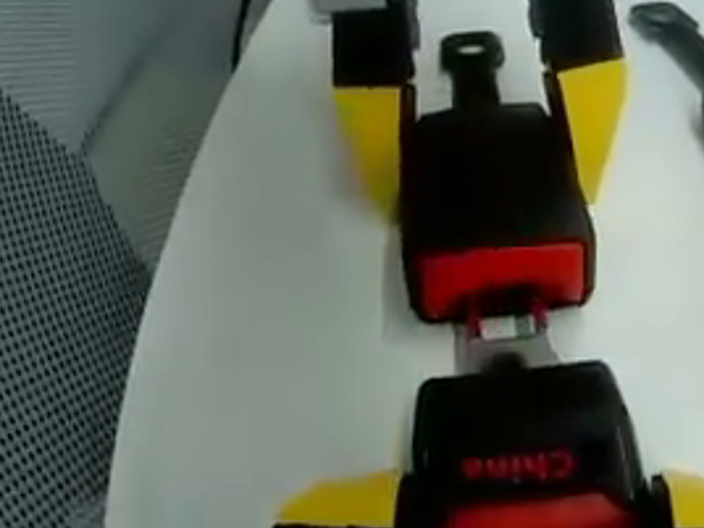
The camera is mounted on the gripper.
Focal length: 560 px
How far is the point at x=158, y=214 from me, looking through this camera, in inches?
10.2in
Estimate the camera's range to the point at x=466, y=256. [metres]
0.140m
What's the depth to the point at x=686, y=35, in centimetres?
20.9cm
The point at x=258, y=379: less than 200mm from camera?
yes
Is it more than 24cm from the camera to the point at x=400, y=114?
no
